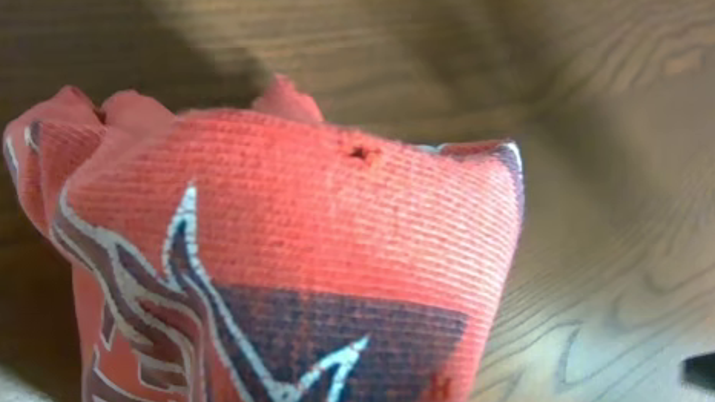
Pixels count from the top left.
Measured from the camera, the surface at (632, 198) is 51.4 centimeters away.
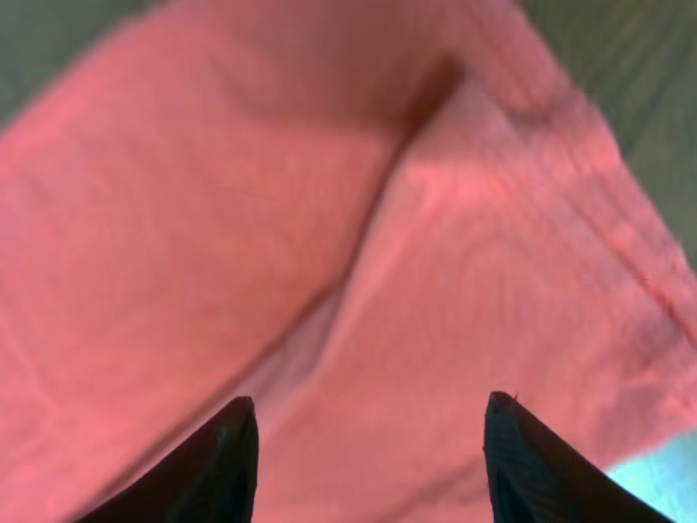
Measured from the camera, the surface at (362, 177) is 23.6 centimeters away.
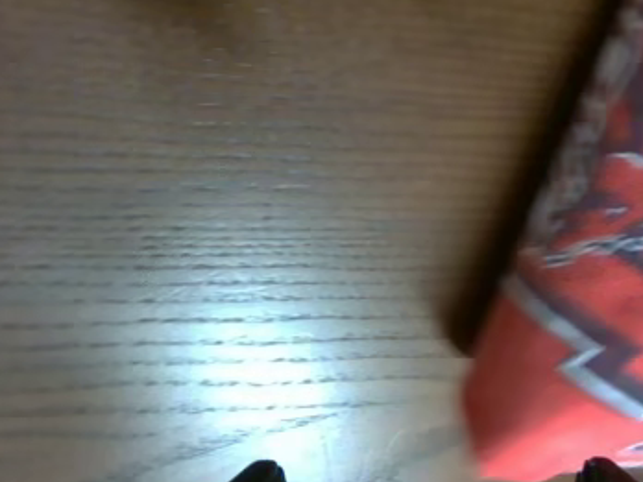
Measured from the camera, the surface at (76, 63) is 16.6 centimeters away.
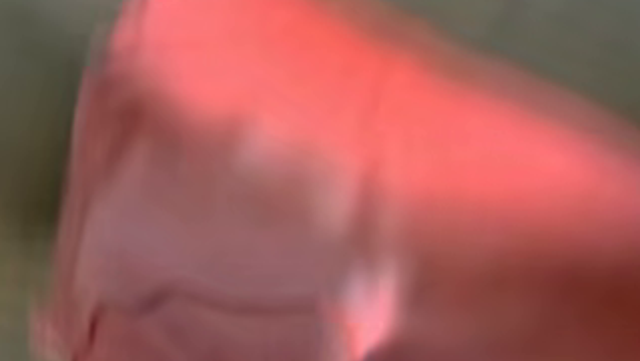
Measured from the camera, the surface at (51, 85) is 46.4 centimeters away.
